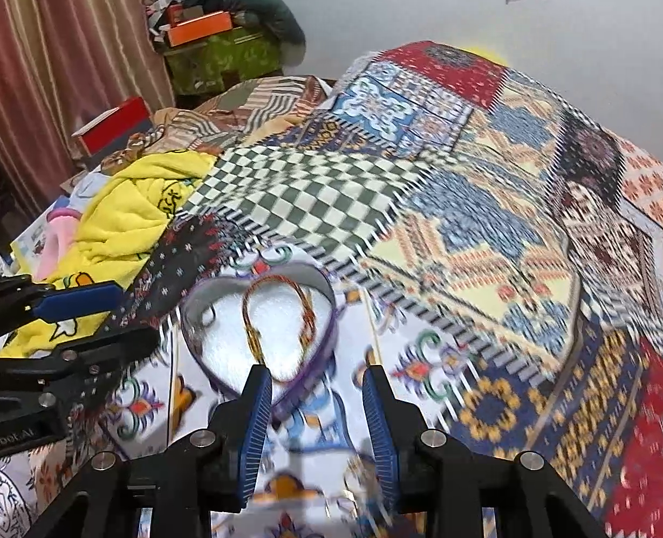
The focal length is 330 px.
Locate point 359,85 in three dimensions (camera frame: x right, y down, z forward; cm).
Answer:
(5.0, -31.4, 50.8)

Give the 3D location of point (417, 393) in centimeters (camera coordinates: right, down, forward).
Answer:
(5.6, 7.8, 19.6)

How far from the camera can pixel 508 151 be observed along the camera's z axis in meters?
0.46

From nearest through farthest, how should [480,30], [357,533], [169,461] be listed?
1. [169,461]
2. [357,533]
3. [480,30]

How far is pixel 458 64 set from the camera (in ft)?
1.78

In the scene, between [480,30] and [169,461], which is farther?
[480,30]

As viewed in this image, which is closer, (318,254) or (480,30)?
(318,254)

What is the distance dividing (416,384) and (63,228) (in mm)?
676

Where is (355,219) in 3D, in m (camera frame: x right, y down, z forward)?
(0.020, -0.041, 0.275)

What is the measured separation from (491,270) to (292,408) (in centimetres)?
16.9

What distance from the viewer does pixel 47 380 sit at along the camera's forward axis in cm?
8.8

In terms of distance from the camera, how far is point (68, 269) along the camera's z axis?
0.38 metres

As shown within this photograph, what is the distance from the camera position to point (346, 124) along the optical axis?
0.48 meters

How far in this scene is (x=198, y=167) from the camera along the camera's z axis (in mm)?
465

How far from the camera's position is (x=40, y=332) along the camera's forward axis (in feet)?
1.10

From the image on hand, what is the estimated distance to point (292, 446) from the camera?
0.570 ft

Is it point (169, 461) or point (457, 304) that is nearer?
point (169, 461)

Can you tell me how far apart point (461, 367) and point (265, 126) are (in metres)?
0.54

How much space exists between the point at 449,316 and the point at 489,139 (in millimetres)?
402

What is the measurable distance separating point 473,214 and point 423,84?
1.308 feet

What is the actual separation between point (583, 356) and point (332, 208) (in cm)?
23.1

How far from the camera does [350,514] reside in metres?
0.15

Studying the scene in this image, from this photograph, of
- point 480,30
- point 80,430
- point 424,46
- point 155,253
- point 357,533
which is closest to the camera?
point 357,533
